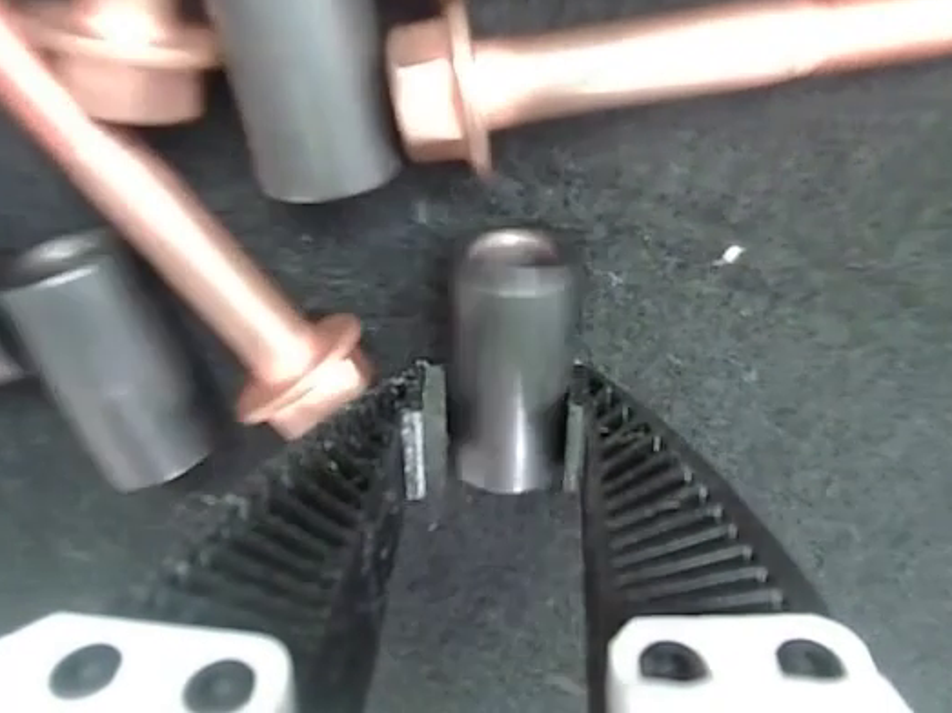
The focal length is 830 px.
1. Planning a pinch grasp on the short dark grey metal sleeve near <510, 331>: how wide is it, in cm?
approx. 1.8 cm
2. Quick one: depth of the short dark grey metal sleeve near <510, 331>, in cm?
approx. 11.3 cm
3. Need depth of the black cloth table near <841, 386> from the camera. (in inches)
approx. 5.3 in
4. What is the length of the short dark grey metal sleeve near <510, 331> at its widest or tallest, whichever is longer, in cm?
approx. 4.0 cm
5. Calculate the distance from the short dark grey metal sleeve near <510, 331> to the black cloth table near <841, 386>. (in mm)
approx. 59 mm
